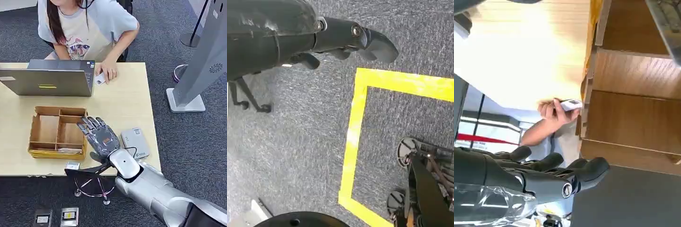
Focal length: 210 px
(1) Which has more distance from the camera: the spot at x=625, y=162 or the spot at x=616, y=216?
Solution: The spot at x=616, y=216
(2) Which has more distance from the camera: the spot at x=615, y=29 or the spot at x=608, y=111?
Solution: The spot at x=608, y=111
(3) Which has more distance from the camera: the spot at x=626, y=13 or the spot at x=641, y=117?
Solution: The spot at x=641, y=117
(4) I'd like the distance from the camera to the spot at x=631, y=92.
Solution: 20.2 cm
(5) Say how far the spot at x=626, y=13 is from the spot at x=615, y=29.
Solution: 1.1 cm
